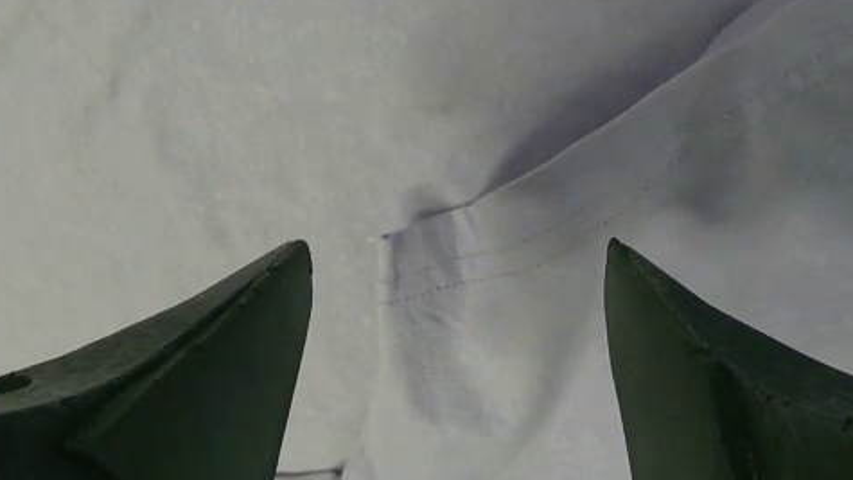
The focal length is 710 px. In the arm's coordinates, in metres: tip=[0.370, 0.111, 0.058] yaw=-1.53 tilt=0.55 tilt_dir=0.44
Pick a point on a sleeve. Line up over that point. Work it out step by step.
Sleeve: at (697, 160)
Going straight down, the gripper lands at: (500, 183)
Gap right in the image ≈ 0.050 m
Gap up in the image ≈ 0.012 m
Image right, in the arm's axes = (cos(yaw), sin(yaw)) = (cos(-1.53), sin(-1.53)) = (0.041, -0.999)
Image up, in the arm's axes = (-sin(yaw), cos(yaw)) = (0.999, 0.041)
Move = gap right × image right + gap up × image up = 0.050 × (0.041, -0.999) + 0.012 × (0.999, 0.041) = (0.014, -0.049) m
Goal = tip + move = (0.370, 0.111) + (0.014, -0.049) = (0.384, 0.062) m
Length of the move = √(0.014² + (-0.049)²) = 0.051 m
Lined up before the move (within 0.02 m)? 0.051 ≥ 0.02, so no
